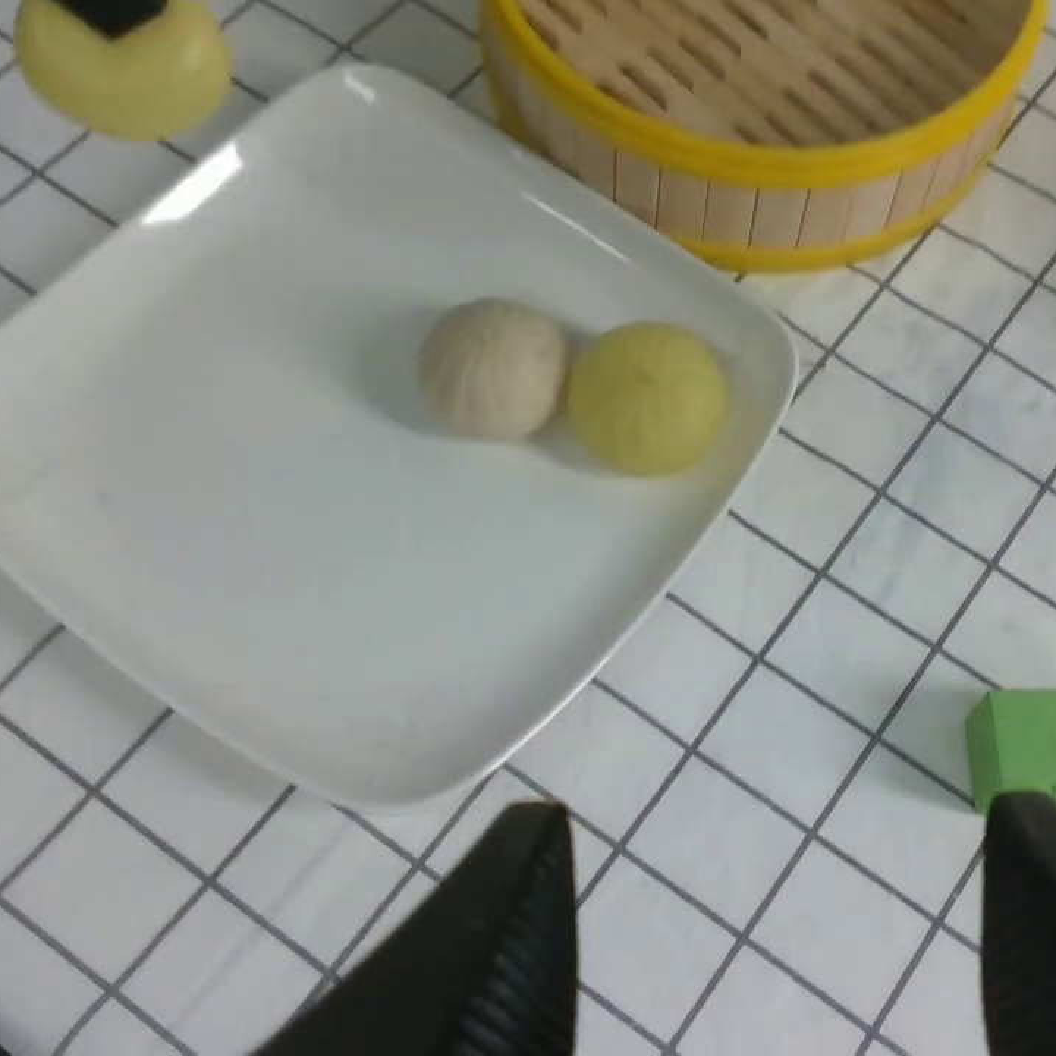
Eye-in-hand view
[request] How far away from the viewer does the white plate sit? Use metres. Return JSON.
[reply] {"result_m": 0.454}
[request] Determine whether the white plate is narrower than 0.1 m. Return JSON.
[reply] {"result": false}
